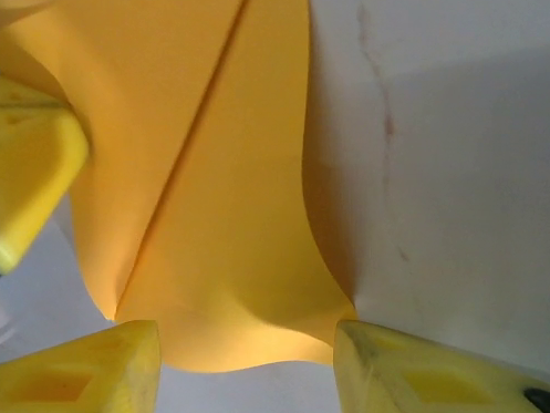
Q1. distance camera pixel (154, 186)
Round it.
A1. Roughly 11cm from the viewpoint.

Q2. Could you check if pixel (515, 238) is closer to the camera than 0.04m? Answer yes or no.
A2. no

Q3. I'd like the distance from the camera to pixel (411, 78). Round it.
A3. 6cm, roughly.

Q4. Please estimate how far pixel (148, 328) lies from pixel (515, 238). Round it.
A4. 7cm

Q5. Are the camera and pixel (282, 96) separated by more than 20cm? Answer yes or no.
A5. no

